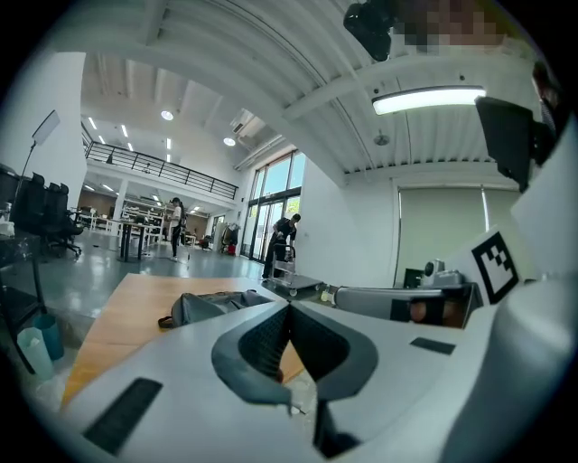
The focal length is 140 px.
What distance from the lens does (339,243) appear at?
2.822 meters

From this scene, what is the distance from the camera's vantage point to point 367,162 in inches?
88.43

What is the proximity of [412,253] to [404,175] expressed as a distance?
1469mm

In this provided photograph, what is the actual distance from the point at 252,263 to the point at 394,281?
419.9 cm

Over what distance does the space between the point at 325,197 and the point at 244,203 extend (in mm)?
4014

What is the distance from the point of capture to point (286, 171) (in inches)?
191.53

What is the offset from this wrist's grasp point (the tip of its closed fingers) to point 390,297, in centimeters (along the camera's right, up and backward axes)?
(8.5, -0.5, 1.1)

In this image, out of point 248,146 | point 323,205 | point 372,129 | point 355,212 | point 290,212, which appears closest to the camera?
point 372,129

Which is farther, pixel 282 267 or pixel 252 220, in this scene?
pixel 252 220

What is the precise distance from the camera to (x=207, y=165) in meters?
5.497

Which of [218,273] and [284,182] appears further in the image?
[284,182]

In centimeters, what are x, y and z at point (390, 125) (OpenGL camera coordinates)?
(141.2, 147.8, -129.8)

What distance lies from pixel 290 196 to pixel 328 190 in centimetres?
154.8

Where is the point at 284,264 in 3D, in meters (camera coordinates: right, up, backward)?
(-0.041, -0.544, -2.317)

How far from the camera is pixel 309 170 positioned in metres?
3.740

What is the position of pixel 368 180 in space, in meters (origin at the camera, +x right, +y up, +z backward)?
(1.664, 1.089, -2.466)

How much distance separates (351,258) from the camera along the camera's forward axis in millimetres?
2571

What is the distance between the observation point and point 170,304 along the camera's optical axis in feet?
1.674

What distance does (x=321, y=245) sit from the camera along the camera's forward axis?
310.9 cm

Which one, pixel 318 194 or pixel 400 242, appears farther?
pixel 318 194

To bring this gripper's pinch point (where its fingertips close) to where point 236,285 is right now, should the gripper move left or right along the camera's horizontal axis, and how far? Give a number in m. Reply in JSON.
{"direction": "left", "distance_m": 0.428}

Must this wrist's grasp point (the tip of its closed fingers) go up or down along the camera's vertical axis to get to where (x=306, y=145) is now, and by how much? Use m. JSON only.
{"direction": "up", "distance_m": 1.422}

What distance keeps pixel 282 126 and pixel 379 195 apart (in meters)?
2.182

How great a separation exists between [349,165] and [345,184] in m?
0.484

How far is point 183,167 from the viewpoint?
4864 mm

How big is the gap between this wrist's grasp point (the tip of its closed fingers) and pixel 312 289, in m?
2.871

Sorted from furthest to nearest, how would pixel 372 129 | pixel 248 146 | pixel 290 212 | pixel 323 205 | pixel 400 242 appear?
pixel 248 146 → pixel 290 212 → pixel 323 205 → pixel 400 242 → pixel 372 129
